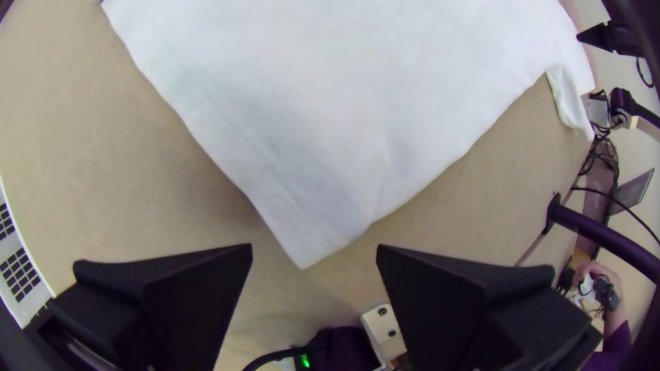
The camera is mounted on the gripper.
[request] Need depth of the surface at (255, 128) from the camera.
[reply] around 4.9 inches
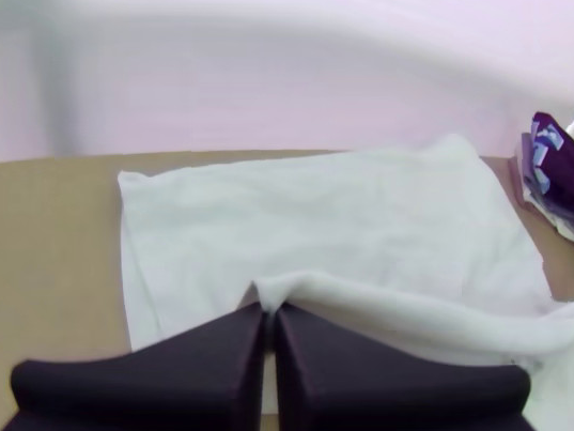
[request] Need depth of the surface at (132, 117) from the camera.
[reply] around 18.2 inches
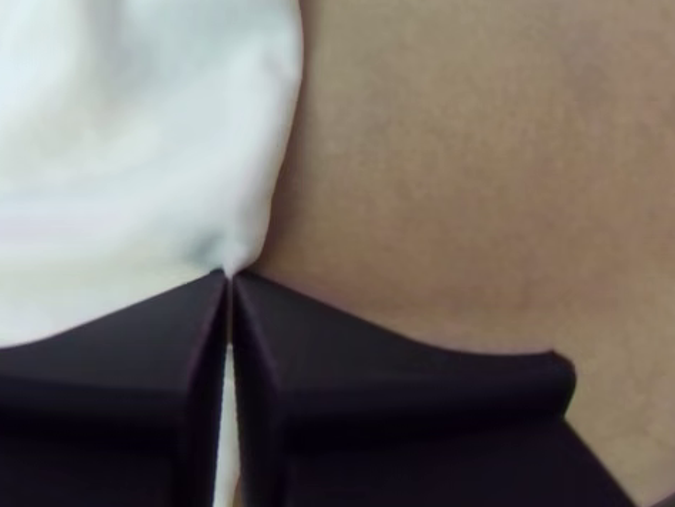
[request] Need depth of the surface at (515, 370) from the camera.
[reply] around 1.8 inches
